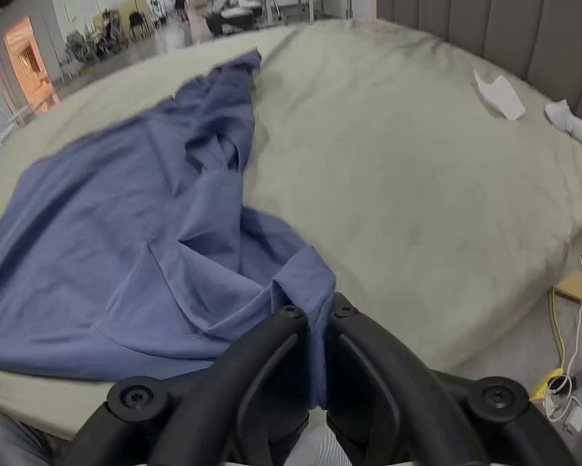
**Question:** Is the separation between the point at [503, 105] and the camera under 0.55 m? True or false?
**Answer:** True

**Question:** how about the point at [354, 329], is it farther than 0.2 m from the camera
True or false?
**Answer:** False

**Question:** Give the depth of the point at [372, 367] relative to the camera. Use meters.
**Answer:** Around 0.067 m.

